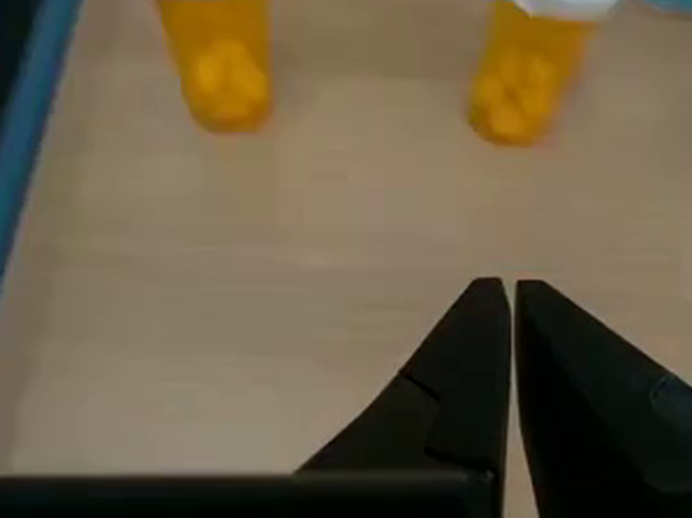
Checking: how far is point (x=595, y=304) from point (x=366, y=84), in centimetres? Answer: About 8.3 cm.
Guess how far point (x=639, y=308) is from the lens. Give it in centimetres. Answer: About 17.9 cm.
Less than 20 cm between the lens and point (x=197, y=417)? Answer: Yes.
